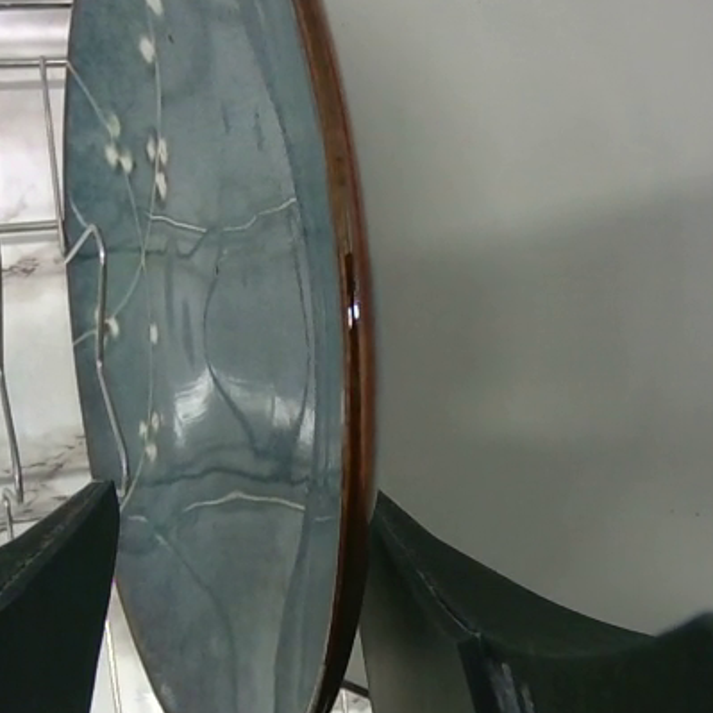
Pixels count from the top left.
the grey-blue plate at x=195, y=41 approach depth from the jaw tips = 7.3 centimetres.
